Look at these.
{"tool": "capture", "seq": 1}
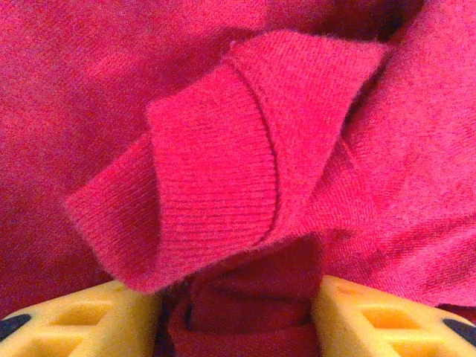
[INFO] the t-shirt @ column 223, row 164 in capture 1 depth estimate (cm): 6
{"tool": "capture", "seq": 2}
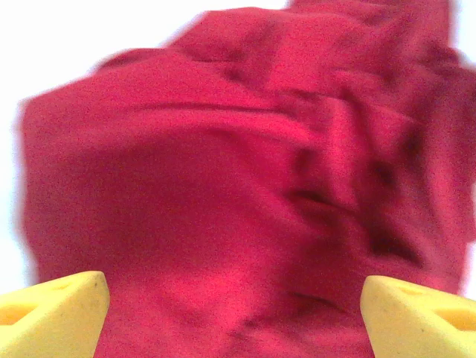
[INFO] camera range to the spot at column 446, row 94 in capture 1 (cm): 7
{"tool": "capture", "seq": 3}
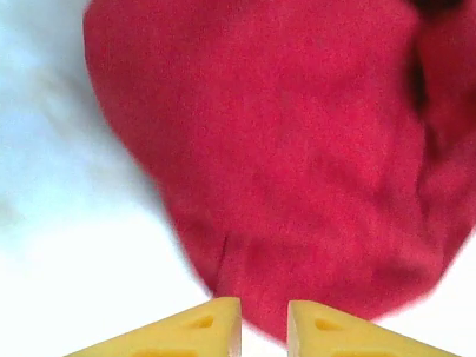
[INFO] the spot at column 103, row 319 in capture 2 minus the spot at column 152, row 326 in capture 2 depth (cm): -7
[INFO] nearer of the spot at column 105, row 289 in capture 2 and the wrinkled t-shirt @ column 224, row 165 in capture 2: spot at column 105, row 289 in capture 2
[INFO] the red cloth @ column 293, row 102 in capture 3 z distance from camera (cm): 16
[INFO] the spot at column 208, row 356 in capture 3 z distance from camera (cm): 7
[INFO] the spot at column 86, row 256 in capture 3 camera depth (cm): 18
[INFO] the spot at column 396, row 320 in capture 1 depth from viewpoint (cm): 7
